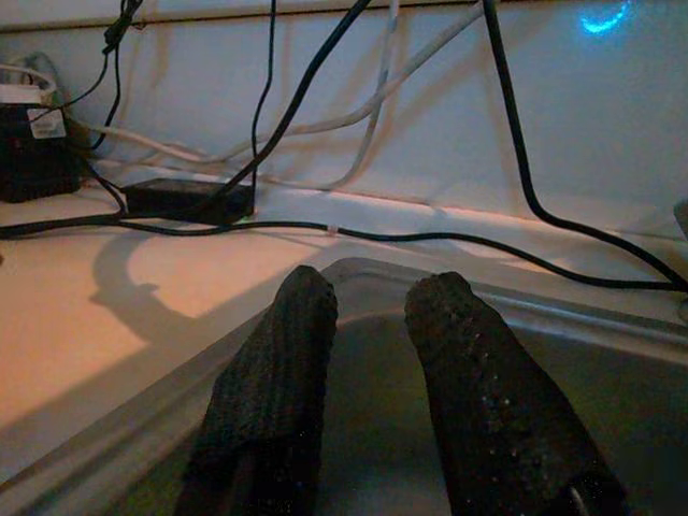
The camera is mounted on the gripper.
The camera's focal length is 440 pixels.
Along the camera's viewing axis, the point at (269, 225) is 0.428 meters out.
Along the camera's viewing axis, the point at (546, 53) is 0.291 meters out.
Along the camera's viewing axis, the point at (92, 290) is 0.300 meters out.
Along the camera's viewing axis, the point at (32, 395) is 0.202 meters out.
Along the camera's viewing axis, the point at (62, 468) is 0.163 meters out.
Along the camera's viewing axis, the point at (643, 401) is 0.255 meters out.
